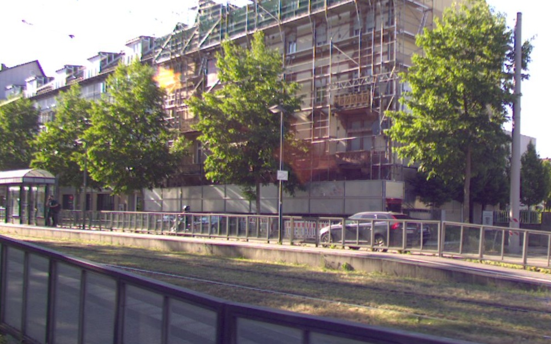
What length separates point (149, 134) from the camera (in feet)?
154

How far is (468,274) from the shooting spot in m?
11.3

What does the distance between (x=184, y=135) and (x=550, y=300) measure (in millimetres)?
43505

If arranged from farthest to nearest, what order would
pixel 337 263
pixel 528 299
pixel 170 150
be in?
pixel 170 150, pixel 337 263, pixel 528 299

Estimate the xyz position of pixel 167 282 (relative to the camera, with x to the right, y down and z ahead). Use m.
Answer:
(-2.01, 2.05, 11.17)

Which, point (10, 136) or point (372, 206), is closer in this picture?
point (372, 206)

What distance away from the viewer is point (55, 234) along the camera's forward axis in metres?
28.1

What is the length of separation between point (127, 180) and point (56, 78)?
3277 cm

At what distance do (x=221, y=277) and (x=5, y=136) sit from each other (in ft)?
205

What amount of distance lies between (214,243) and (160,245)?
2.36 m

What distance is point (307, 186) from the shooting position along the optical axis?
36889 millimetres

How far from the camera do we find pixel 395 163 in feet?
114

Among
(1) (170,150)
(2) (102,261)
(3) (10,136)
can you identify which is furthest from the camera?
(3) (10,136)

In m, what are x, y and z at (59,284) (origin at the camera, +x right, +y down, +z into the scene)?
(-2.98, 1.54, 8.50)

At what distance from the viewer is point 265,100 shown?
36409 mm

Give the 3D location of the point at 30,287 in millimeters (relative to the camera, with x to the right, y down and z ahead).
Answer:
(-3355, 1578, 8491)

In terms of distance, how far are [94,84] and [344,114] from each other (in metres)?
39.4

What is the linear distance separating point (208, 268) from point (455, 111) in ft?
50.5

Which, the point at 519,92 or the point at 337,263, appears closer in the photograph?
the point at 337,263

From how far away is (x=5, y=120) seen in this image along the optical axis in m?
69.8

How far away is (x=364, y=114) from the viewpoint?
3607 cm

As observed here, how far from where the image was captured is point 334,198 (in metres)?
35.0

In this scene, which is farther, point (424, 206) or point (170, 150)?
point (170, 150)
